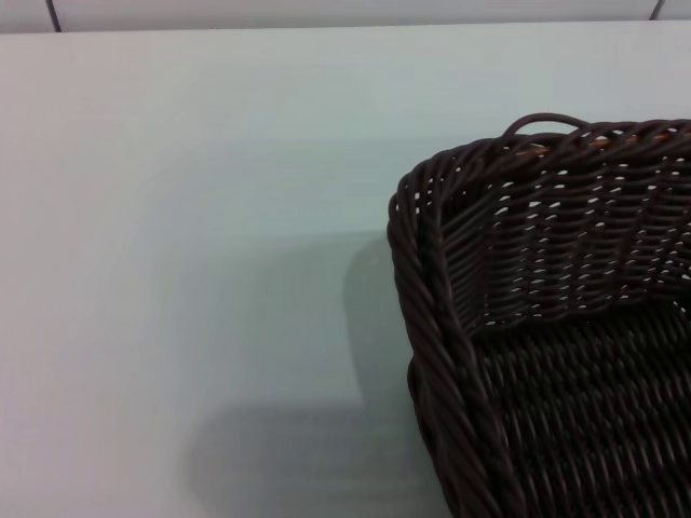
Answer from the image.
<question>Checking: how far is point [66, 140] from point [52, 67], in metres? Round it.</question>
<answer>About 0.07 metres</answer>
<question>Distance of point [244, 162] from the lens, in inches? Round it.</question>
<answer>About 14 inches</answer>
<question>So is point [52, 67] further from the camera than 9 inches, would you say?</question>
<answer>Yes</answer>
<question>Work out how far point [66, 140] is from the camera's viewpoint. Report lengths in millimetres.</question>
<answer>About 368 millimetres</answer>
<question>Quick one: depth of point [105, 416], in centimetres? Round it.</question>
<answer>About 28 centimetres</answer>
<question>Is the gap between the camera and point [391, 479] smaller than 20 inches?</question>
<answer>Yes</answer>
